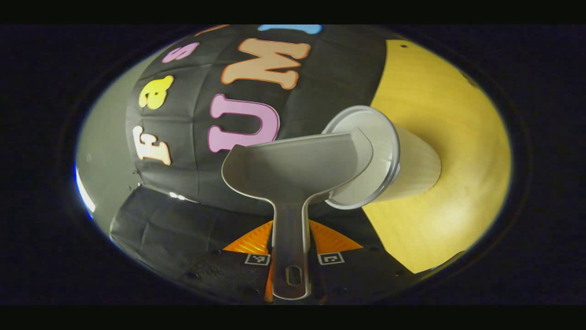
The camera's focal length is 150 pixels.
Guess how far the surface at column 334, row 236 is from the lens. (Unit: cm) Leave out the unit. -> 9.7
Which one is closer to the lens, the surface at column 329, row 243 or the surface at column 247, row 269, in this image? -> surface at column 247, row 269
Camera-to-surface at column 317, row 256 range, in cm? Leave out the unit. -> 6.6
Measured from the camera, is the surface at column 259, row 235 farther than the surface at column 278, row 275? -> Yes.
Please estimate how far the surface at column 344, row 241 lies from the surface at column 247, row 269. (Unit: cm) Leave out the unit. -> 7.0
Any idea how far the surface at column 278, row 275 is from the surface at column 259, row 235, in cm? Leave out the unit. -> 3.9
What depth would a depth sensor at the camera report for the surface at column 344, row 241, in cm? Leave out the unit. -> 8.9
